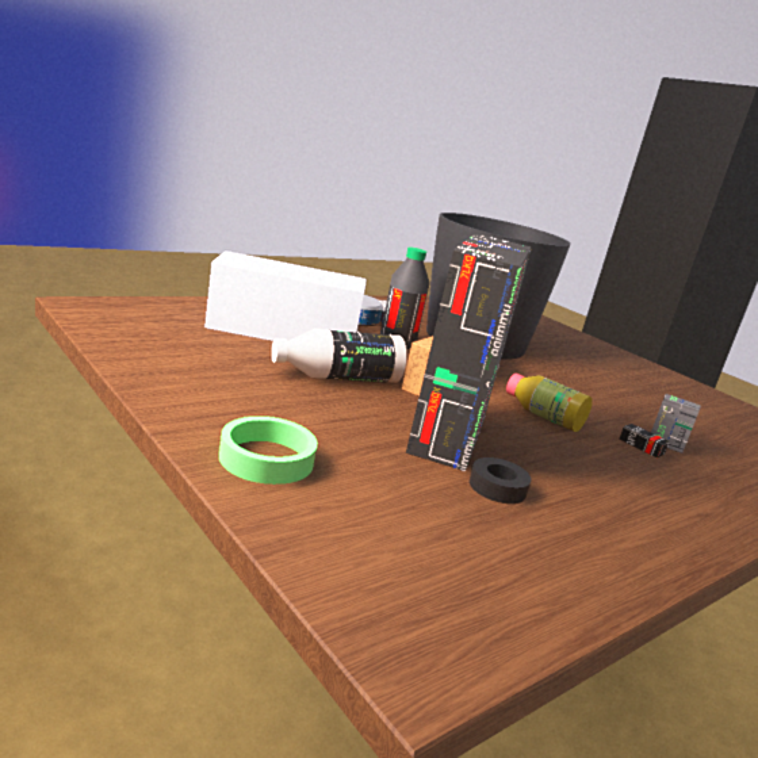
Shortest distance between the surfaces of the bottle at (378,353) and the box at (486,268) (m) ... 0.06
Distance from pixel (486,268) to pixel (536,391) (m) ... 0.29
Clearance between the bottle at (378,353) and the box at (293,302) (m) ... 0.05
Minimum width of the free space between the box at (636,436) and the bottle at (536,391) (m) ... 0.05
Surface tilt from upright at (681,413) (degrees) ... 1
